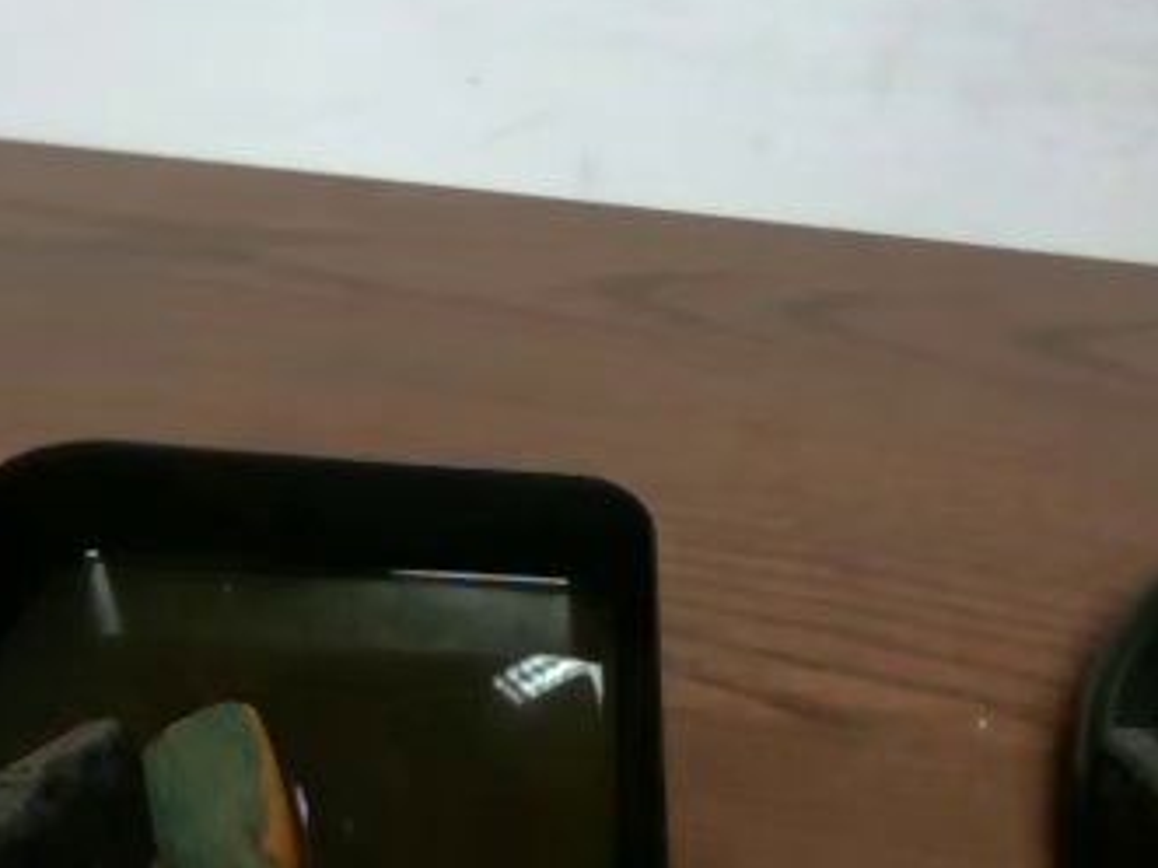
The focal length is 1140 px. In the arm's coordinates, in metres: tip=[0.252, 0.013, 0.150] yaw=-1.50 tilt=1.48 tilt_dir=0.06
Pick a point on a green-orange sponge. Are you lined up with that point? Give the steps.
Green-orange sponge: at (243, 838)
Going straight down, the gripper lands: below the image
Error right in the image ≈ -0.065 m
Error up in the image ≈ 0.089 m
Image right, in the arm's axes = (cos(yaw), sin(yaw)) = (cos(-1.50), sin(-1.50)) = (0.071, -0.997)
Image up, in the arm's axes = (-sin(yaw), cos(yaw)) = (0.997, 0.071)
Move = error right * image right + error up * image up = -0.065 * (0.071, -0.997) + 0.089 * (0.997, 0.071) = (0.084, 0.071) m
New position = tip + move = (0.252, 0.013) + (0.084, 0.071) = (0.336, 0.084) m
Distance to move = sqrt(0.084^2 + 0.071^2) = 0.110 m
Lined up (within 0.02 m)? 0.110 >= 0.02, so no
